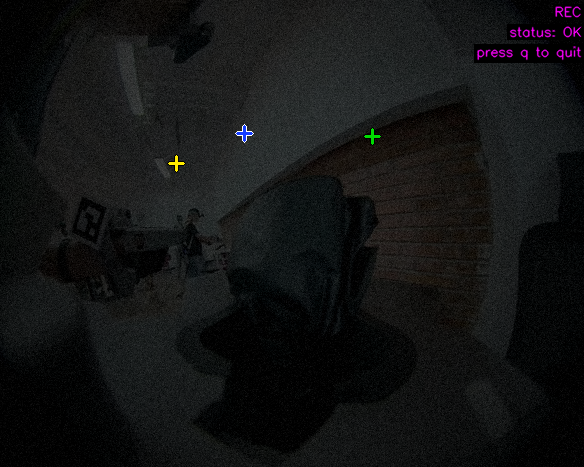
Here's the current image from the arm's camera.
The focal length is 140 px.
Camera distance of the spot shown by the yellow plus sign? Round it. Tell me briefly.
About 2.7 m from the camera.
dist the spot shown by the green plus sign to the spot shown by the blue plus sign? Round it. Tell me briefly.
About 1.5 m, straight-line.
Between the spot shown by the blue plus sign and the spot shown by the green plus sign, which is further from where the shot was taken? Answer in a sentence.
The spot shown by the blue plus sign lies farther out.
